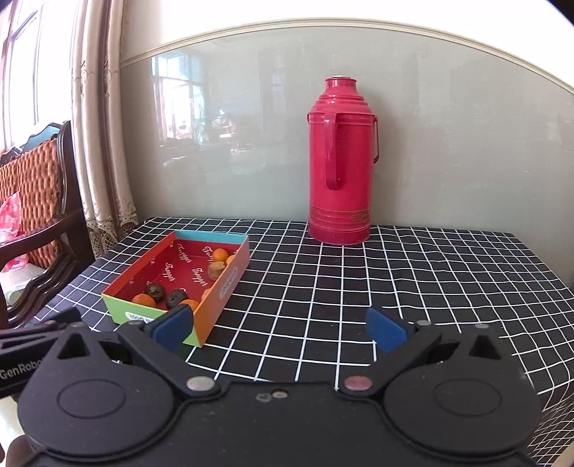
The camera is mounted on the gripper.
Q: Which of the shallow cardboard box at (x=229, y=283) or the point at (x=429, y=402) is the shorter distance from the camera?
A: The point at (x=429, y=402) is closer.
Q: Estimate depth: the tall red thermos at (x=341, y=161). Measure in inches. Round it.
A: 19 inches or so.
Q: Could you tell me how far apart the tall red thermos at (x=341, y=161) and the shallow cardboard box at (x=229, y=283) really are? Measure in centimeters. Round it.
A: Close to 31 centimeters.
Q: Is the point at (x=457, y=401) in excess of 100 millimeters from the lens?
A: no
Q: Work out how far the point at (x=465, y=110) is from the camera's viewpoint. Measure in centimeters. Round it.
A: Depth: 50 centimeters.
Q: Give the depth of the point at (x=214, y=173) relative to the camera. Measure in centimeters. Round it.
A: About 72 centimeters.
